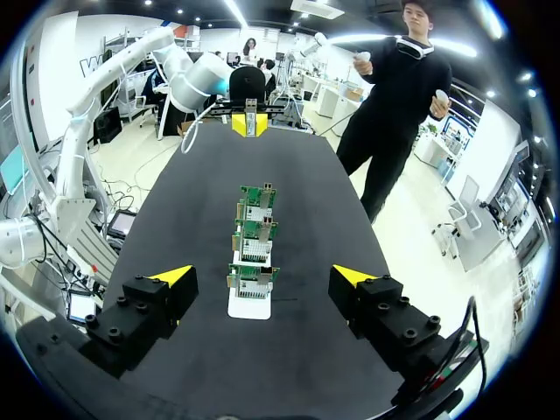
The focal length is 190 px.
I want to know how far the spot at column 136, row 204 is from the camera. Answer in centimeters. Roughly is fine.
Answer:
135 centimeters
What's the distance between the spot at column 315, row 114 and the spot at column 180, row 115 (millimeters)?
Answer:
2866 millimeters
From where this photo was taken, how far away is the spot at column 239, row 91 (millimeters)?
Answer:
293 millimeters
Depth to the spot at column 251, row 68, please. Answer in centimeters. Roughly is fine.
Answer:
27 centimeters
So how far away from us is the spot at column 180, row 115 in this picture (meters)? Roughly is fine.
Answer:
2.09 meters
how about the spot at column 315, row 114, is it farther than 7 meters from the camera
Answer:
no
